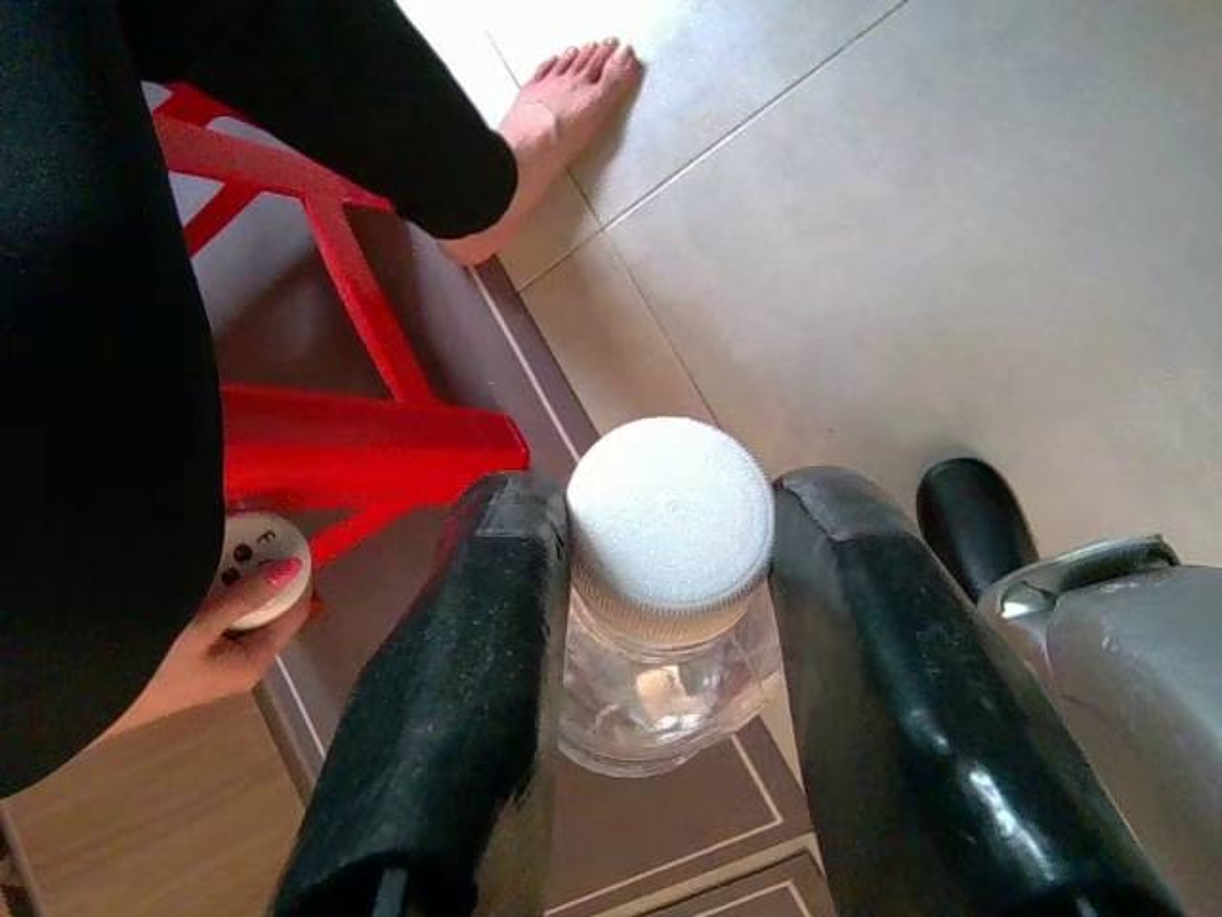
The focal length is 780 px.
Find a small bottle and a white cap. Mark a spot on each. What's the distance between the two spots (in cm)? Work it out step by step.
Small bottle: at (673, 650), depth ≈ 10.1 cm
White cap: at (669, 497), depth ≈ 9.5 cm
Gap across the image ≈ 2.0 cm
Depth gap = 10.1 − 9.5 = 0.6 cm
Total distance = √(gap across the image² + depth gap²) = √(2.0² + 0.6²) = 2.1 cm
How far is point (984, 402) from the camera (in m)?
0.59
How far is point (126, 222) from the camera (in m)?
0.21
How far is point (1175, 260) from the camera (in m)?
0.55
